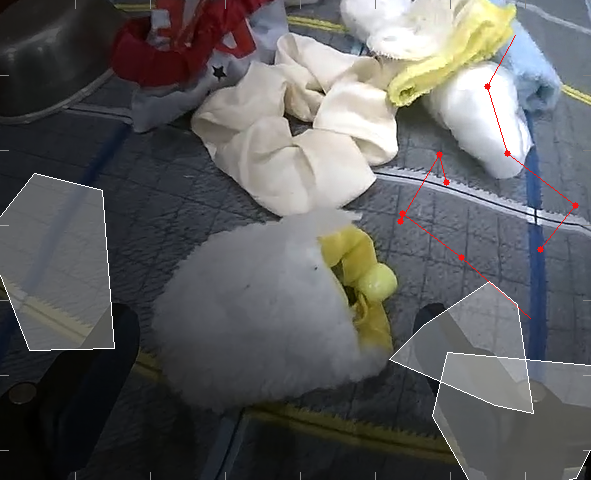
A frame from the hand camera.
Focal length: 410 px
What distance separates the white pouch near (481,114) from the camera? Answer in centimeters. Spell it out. Sixteen centimetres.
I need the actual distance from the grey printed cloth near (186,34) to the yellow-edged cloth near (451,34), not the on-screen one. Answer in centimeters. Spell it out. Eleven centimetres.
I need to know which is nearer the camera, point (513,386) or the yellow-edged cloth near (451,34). Point (513,386).
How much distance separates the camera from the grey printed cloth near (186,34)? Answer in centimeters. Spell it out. Fifteen centimetres.
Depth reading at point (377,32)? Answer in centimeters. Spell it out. Sixteen centimetres.
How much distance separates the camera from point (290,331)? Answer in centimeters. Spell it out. Ten centimetres.
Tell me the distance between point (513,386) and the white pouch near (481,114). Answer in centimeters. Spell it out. Twelve centimetres.
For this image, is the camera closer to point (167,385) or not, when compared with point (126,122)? Yes.
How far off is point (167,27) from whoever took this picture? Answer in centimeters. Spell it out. Fourteen centimetres.
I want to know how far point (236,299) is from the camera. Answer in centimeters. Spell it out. Eleven centimetres.
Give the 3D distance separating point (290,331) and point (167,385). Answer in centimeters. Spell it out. Six centimetres.
